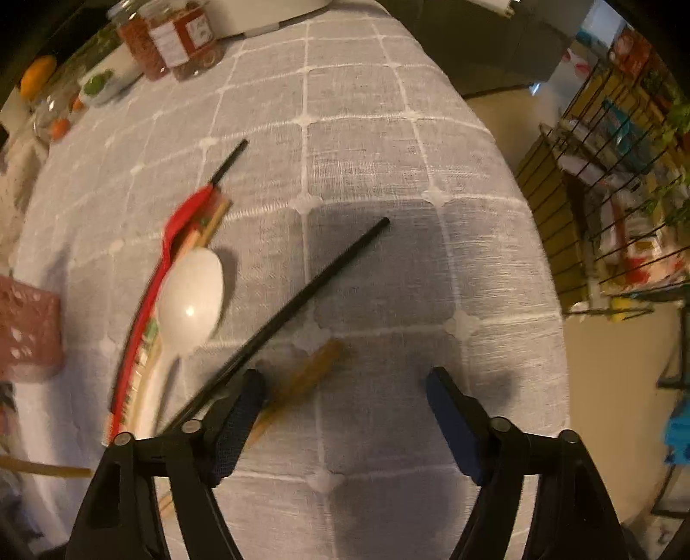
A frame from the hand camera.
point [363, 276] range from camera (meters) ... 0.125
camera-to-point [145, 442] distance (meters) ... 0.061
point [400, 409] distance from lens (meters) ... 0.113
measured depth of point [515, 408] (meters) ... 0.109
measured distance point [316, 449] to point [211, 132] (meters) ... 0.214
point [211, 132] vs point [530, 492] farther ... point [211, 132]
straight-line distance point [363, 276] to point [530, 492] (meters) ... 0.162
camera range to point [316, 449] (meters) ... 0.111
